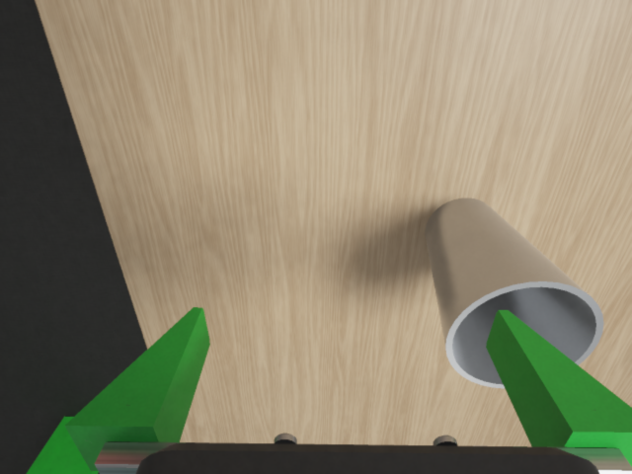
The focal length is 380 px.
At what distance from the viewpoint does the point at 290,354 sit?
0.339 metres

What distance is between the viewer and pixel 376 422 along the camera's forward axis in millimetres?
385

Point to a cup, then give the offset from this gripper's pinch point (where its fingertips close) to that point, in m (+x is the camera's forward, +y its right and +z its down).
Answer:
(494, 268), offset (0.047, 0.071, -0.016)

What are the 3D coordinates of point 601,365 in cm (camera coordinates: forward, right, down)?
(32.8, 24.7, 11.2)

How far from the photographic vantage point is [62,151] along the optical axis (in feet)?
4.079

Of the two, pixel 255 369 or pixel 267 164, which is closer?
pixel 267 164

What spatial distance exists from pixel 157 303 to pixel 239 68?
0.660 ft

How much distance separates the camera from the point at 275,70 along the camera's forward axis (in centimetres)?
21.8

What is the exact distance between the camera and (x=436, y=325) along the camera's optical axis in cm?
31.3

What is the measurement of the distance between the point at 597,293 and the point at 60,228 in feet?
5.279

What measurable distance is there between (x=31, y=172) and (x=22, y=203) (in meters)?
0.146

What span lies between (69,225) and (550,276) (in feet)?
5.219

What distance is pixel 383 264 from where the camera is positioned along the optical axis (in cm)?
28.4

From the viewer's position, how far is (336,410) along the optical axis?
37.8cm

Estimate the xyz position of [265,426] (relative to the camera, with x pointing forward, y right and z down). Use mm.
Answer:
(397, -53, 199)

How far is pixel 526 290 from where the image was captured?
0.221 m

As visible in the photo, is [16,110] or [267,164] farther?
[16,110]
